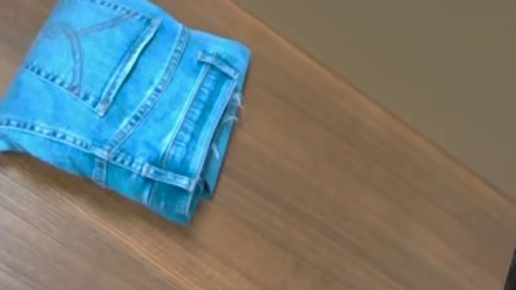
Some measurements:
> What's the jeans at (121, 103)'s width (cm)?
Around 23 cm.
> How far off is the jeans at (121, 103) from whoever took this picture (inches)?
Around 21 in.
